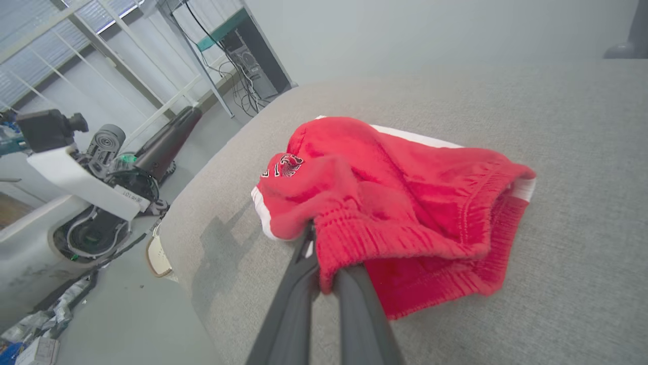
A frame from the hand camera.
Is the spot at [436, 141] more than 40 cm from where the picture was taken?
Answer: No.
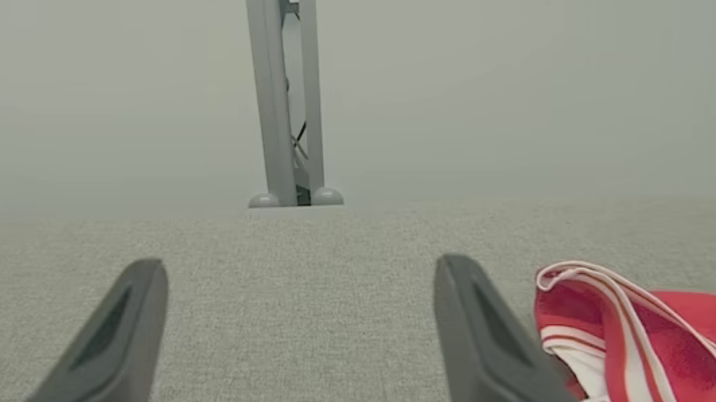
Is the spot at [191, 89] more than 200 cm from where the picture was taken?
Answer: No.
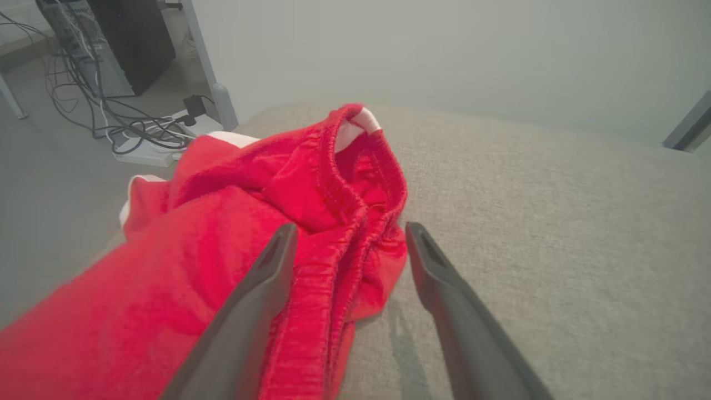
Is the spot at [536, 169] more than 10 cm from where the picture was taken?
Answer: Yes.
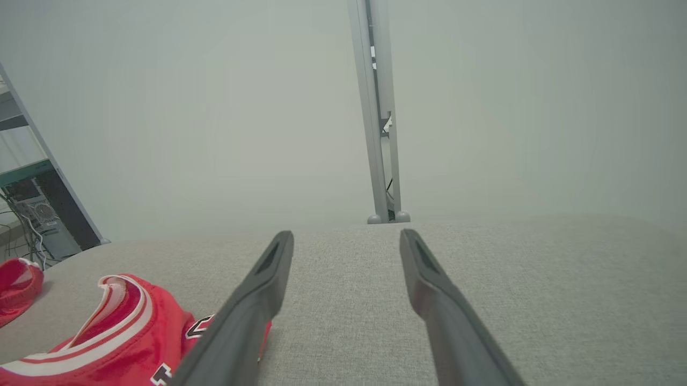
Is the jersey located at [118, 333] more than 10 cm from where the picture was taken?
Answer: Yes.
